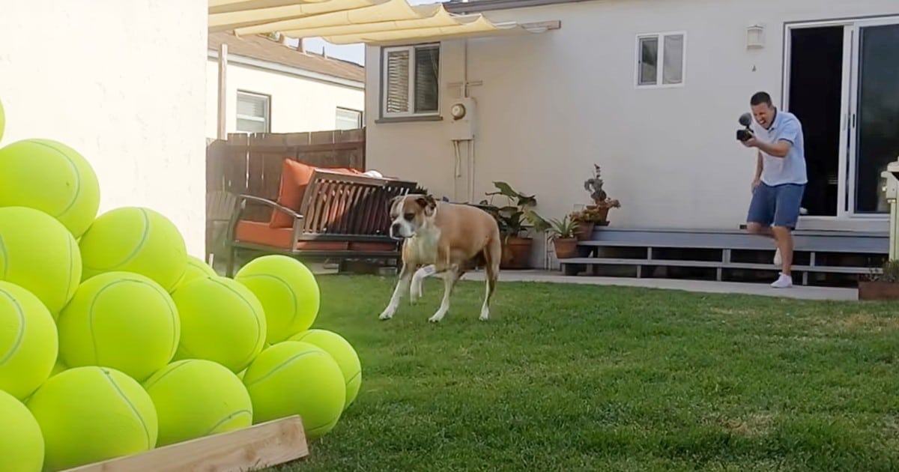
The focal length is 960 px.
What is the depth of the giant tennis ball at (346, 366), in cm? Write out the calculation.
Edge pixels: (299, 332), (355, 399)
Physical size ≈ 29.4 cm
Apparent size = √((355 - 299)² + (399 - 332)²) = 87 px
Depth = focal length × physical size / apparent size = 960 × 29.4 / 87 = 324.4 cm
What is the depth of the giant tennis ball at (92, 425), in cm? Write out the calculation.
Edge pixels: (39, 425), (151, 399)
Physical size ≈ 28.1 cm
Apparent size = √((151 - 39)² + (425 - 399)²) = 115 px
Depth = focal length × physical size / apparent size = 960 × 28.1 / 115 = 234.6 cm
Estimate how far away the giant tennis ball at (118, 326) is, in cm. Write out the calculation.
Edge pixels: (56, 324), (180, 324)
Physical size ≈ 32.8 cm
Apparent size = 180 - 56 = 124 px
Depth = focal length × physical size / apparent size = 960 × 32.8 / 124 = 253.9 cm
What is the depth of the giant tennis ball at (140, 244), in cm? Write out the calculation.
Edge pixels: (79, 248), (186, 248)
Physical size ≈ 31.4 cm
Apparent size = 186 - 79 = 107 px
Depth = focal length × physical size / apparent size = 960 × 31.4 / 107 = 281.7 cm
